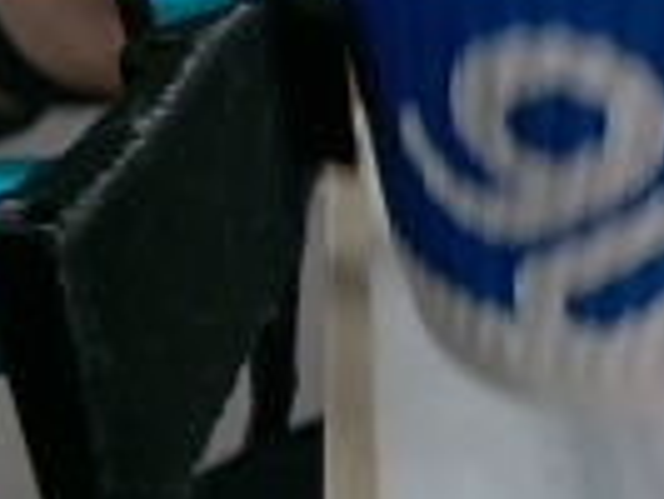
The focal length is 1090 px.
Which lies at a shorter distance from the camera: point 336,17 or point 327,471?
point 336,17
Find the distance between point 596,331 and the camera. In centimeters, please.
12.0
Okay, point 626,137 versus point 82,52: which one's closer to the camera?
point 626,137
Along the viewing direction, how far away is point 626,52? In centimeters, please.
9.9
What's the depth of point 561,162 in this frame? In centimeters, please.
10.8
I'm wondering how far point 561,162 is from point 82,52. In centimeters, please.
20.0
